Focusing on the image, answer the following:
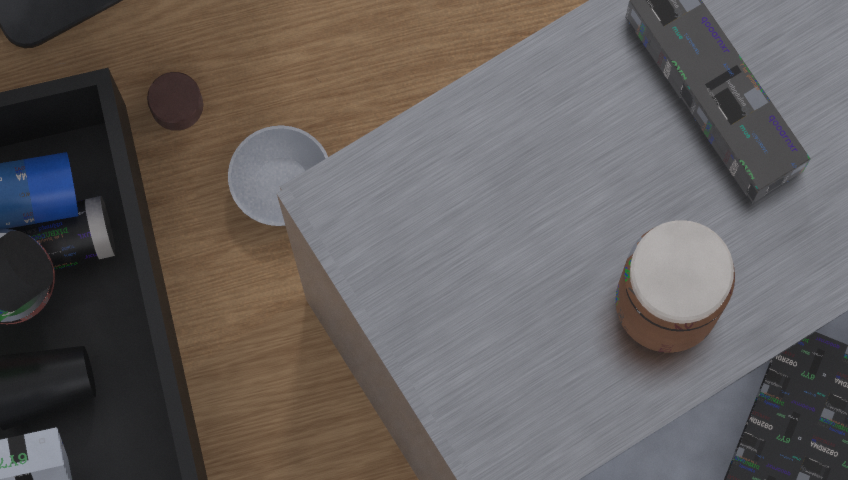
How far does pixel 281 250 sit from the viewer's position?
2.180m

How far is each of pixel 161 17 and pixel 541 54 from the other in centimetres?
56.1

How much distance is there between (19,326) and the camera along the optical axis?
2162mm

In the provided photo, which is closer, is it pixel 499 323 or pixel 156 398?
pixel 499 323

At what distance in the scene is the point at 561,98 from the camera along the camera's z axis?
1.792 meters

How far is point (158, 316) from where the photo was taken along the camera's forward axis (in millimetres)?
2044

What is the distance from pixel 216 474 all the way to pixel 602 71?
58.8 centimetres

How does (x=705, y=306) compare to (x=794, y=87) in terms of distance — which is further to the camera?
(x=794, y=87)

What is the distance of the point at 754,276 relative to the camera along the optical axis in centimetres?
175.8

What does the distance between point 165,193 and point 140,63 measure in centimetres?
13.3

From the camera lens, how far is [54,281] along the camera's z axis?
211.3 cm

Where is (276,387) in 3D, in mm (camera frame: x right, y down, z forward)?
(-138, 138, 2150)

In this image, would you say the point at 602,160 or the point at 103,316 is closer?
the point at 602,160

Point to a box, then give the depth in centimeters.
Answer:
(719,93), 175.0 centimeters

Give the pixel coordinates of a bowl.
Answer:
(270, 169)

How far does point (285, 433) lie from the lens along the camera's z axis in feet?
7.021

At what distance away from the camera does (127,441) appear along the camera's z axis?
2.136 m

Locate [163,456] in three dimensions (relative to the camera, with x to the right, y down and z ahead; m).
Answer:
(-0.242, 0.201, 2.133)

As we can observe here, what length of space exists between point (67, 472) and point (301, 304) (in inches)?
11.03
